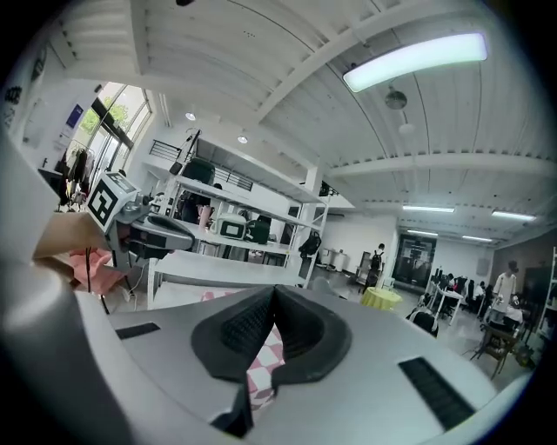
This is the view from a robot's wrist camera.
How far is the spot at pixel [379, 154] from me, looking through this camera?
about 1.803 metres

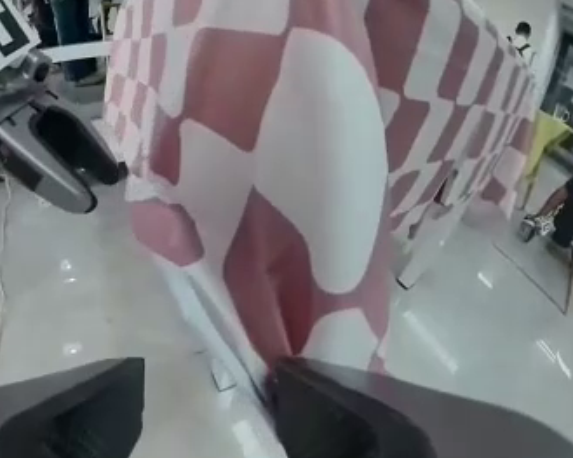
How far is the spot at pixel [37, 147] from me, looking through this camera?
about 0.137 metres

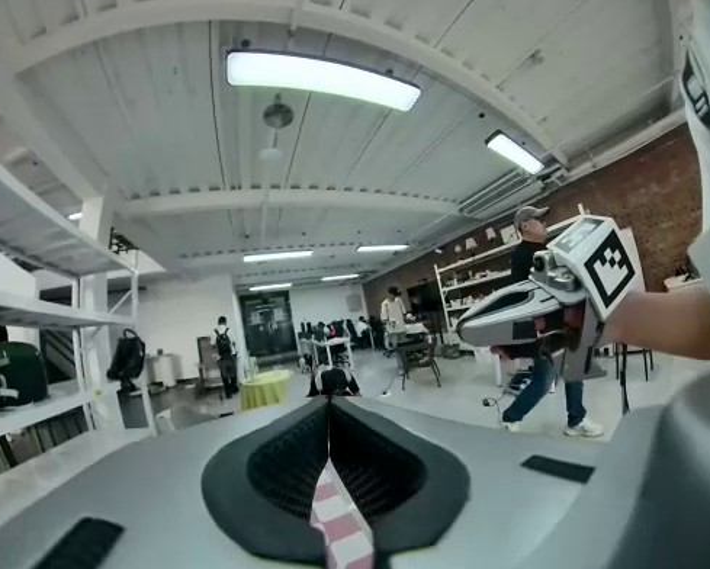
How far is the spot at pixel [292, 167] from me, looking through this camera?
about 2.224 metres

